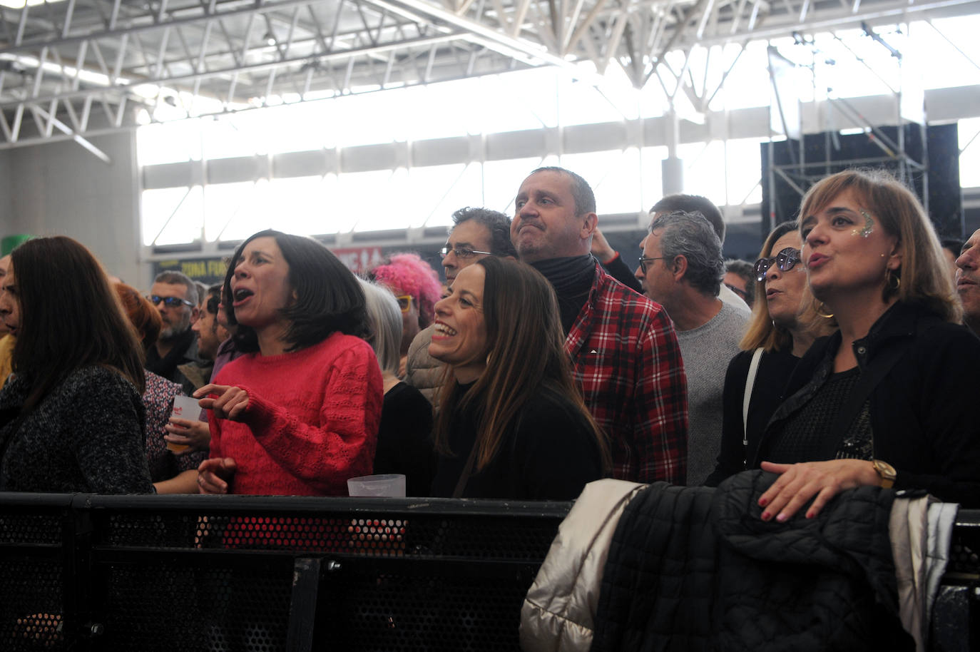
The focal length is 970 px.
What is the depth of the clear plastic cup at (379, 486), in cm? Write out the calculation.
Edges: (347, 486), (405, 486)
Actual span ≈ 11.8 cm
Span in pixels = 405 - 347 = 58 px
Depth = focal length × actual span / span in pixels = 970 × 11.8 / 58 = 197.3 cm
